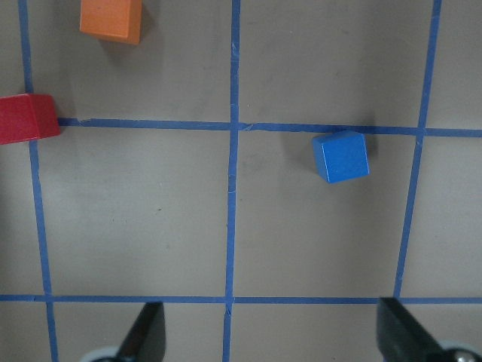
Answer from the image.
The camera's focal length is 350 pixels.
- If the gripper moved sideways into the blue block seen at (340, 151), which side of the gripper, left or right, would lead into the contact, as the camera sees it?
- Right
- If this photo were rotated 90 degrees counterclockwise, would the blue block seen at (340, 151) end up below or above the red block seen at (27, 115)?
- Above
- With the camera turning rightward, would whatever is at the centre of the current view leave the shot later or earlier than the red block seen at (27, 115)?
- Later
